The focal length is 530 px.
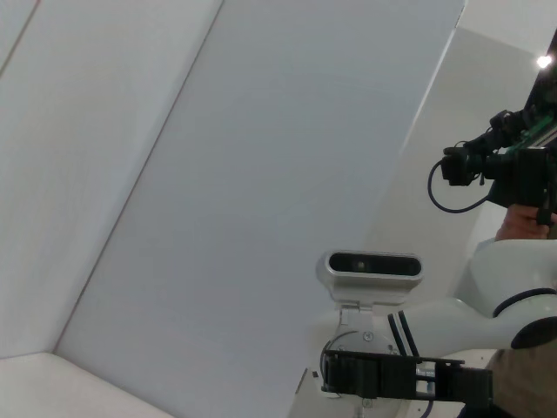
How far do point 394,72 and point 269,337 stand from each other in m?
0.467

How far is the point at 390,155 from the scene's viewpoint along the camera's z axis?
84.0cm

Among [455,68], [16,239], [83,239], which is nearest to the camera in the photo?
[16,239]

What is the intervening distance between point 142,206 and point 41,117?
299 mm

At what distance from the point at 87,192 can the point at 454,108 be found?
148.5 centimetres

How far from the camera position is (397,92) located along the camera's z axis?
85.6cm

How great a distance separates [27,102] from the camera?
57.8 cm

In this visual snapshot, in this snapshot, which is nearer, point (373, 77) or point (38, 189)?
point (38, 189)

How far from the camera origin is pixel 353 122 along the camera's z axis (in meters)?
0.858

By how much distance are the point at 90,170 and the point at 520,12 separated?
1.758 m

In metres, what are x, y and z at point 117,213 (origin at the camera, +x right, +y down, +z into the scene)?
(-0.257, 0.004, 0.883)

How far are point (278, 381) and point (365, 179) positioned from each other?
13.35 inches

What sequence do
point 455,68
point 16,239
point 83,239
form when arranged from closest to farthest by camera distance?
point 16,239 < point 83,239 < point 455,68

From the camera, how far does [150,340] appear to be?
2.774 feet

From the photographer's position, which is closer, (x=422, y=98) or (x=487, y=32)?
(x=422, y=98)

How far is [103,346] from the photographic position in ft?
2.803

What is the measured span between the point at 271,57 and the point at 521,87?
1315 millimetres

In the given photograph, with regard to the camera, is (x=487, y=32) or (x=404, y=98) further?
(x=487, y=32)

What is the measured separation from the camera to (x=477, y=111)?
73.90 inches

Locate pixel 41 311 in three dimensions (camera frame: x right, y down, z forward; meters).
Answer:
(-0.337, 0.146, 0.781)

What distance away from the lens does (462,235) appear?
180.7 centimetres

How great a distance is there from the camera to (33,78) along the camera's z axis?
22.48 inches

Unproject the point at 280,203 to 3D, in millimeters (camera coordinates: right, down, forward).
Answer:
(13, -13, 853)
